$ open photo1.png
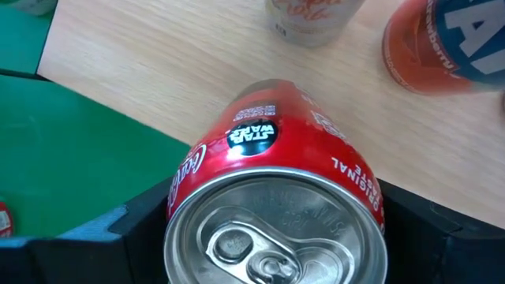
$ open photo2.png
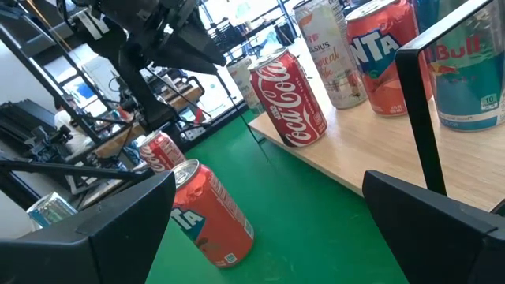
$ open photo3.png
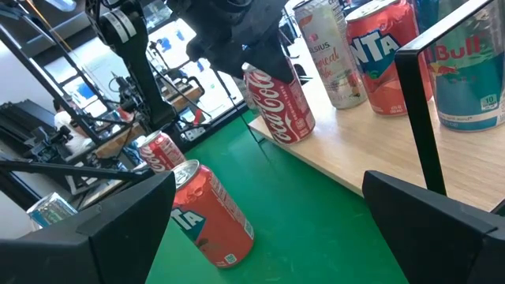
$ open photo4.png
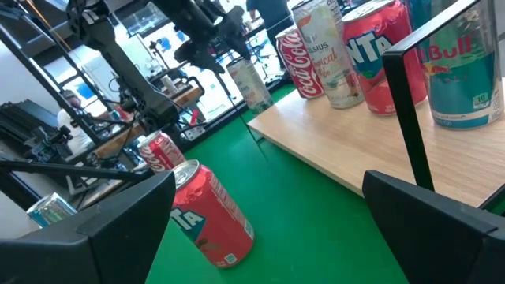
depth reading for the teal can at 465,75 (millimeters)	200
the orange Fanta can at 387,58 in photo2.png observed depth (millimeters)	257
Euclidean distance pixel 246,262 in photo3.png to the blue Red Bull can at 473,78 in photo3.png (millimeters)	278
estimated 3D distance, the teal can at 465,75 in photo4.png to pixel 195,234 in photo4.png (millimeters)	283
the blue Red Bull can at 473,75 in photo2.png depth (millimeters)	198
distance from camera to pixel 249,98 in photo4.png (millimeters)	569
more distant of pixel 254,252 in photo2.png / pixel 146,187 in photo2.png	pixel 254,252 in photo2.png
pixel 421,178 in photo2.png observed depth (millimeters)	215
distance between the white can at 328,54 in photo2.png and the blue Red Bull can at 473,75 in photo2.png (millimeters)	164
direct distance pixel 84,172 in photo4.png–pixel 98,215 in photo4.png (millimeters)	655
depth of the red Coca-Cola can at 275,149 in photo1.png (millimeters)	65
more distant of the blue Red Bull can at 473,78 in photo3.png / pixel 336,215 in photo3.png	pixel 336,215 in photo3.png
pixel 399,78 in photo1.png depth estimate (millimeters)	157
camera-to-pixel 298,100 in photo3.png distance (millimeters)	325
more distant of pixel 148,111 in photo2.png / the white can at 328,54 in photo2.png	pixel 148,111 in photo2.png
